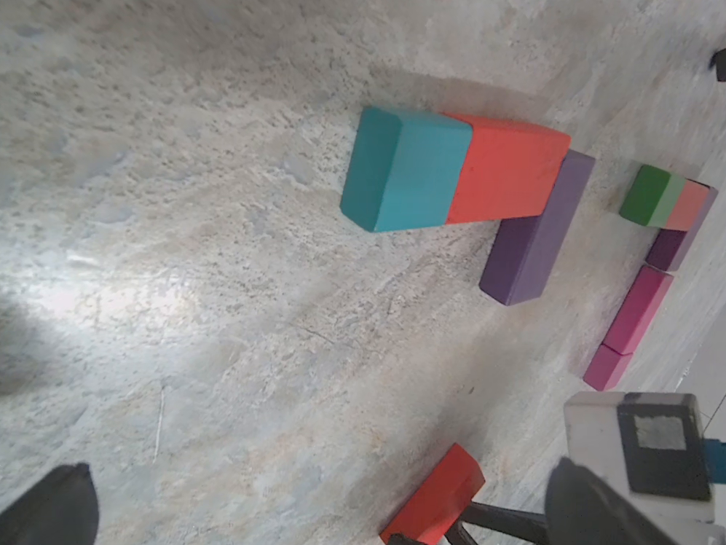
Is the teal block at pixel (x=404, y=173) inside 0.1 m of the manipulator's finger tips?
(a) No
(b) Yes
(b) Yes
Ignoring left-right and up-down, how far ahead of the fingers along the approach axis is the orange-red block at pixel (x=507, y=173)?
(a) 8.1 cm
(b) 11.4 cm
(a) 8.1 cm
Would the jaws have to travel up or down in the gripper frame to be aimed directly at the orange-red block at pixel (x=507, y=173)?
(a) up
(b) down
(a) up
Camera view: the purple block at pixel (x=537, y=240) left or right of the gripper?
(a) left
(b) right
(b) right
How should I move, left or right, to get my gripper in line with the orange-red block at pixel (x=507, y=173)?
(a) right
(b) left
(a) right
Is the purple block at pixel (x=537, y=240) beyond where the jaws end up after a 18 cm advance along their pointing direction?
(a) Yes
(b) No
(b) No
